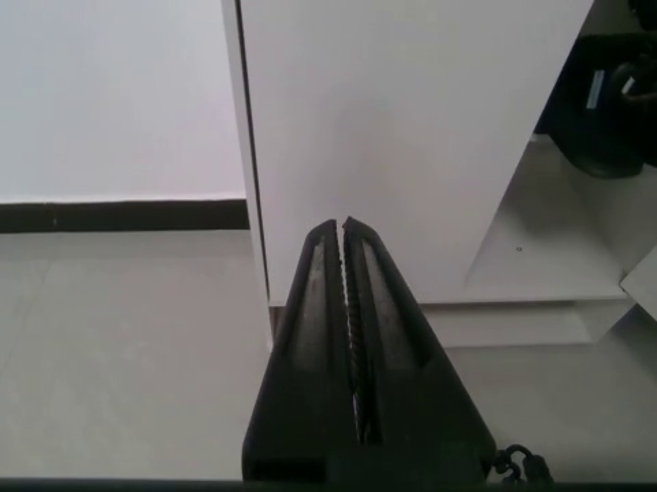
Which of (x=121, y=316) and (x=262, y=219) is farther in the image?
(x=121, y=316)

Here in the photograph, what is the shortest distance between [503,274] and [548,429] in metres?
0.201

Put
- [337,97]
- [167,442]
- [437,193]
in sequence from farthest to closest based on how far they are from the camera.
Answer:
1. [167,442]
2. [437,193]
3. [337,97]

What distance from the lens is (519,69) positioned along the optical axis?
296 mm

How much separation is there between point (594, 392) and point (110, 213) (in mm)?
696

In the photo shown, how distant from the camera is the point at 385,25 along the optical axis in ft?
0.877

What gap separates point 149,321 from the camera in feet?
1.907

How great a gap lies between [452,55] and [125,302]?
51.3 cm

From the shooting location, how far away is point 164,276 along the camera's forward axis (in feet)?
2.037

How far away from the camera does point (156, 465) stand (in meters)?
0.481

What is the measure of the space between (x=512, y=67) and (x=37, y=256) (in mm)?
654

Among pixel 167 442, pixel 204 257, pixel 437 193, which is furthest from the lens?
pixel 204 257

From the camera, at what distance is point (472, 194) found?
0.379 metres

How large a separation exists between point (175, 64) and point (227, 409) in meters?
0.405

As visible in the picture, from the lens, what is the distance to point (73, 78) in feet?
1.634

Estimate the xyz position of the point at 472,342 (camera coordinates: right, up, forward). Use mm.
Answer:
(188, -127, 593)

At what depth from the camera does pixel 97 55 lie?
18.98 inches

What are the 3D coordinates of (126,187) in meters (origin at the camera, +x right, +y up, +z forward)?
(-0.285, 0.082, 0.610)

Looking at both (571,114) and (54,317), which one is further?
(54,317)

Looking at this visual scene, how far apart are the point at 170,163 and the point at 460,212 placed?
15.39 inches

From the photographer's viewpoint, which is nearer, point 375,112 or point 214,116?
point 375,112

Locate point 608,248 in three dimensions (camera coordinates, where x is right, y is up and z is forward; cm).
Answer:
(33.1, -0.3, 54.3)

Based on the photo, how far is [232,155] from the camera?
0.588 m
